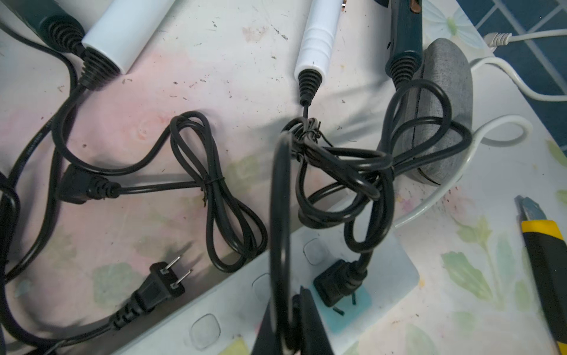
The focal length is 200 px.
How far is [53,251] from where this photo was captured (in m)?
0.151

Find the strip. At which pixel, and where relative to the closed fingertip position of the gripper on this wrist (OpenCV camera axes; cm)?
[215,307], offset (-4.5, 2.3, 3.2)

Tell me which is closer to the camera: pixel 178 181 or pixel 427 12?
pixel 178 181

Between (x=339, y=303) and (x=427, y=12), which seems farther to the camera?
(x=427, y=12)

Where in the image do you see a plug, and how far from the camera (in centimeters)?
[337, 286], 12.5 centimeters

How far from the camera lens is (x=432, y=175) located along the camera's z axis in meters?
0.178

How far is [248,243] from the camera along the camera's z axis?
0.156 meters

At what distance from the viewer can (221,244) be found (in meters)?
0.164

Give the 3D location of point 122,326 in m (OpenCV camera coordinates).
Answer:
(-0.112, 0.092, 0.136)

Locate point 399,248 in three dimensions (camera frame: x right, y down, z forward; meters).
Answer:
(0.088, 0.047, 0.154)

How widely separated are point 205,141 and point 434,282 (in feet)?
0.758

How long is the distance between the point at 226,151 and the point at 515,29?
441mm

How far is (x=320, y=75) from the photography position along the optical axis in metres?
0.200

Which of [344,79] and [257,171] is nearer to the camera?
[257,171]

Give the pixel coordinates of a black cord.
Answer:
[279, 200]

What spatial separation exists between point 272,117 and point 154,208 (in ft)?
0.432

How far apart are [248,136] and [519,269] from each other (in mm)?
284

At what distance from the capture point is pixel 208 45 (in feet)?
0.714

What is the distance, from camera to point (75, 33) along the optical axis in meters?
0.180

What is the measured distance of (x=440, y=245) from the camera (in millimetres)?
185
